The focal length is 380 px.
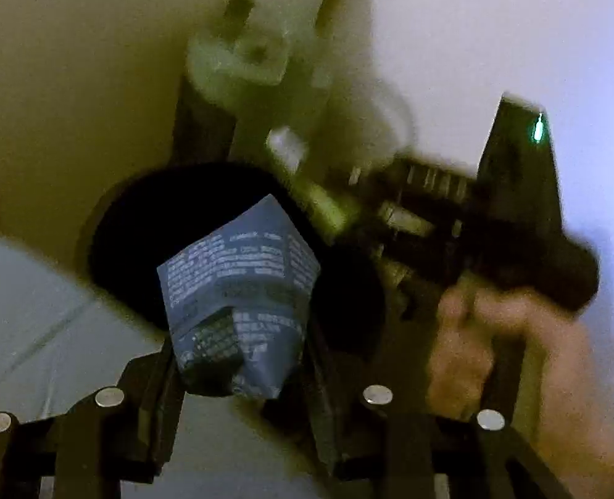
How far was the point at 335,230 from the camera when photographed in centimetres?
22.7

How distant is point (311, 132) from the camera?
48.7 cm

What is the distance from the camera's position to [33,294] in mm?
162

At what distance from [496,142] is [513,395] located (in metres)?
0.14

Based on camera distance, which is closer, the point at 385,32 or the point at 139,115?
the point at 385,32

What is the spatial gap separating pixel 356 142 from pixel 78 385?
1.748 feet

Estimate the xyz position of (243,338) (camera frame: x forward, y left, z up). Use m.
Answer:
(0.086, 0.014, -0.021)

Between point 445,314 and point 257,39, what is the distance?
0.38 meters

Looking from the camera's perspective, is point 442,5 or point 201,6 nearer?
point 442,5

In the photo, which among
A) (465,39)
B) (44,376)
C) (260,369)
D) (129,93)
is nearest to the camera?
(260,369)

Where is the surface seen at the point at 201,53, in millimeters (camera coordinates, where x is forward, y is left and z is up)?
(396, 119, 234)

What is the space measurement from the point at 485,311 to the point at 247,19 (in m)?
0.47

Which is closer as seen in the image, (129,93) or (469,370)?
(469,370)

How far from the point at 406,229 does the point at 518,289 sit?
0.298 ft

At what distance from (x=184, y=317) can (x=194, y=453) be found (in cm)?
9.7

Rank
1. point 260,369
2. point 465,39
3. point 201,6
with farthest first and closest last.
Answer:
point 201,6 > point 465,39 > point 260,369

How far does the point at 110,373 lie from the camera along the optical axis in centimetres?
15.6

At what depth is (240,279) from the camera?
3.67 inches

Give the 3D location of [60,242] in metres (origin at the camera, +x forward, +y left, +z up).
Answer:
(0.684, 0.521, 0.011)

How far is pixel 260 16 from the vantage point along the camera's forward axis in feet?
1.41

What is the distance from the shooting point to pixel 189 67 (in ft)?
1.40

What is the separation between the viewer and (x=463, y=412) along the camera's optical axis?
0.17m

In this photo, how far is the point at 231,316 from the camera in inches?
3.47
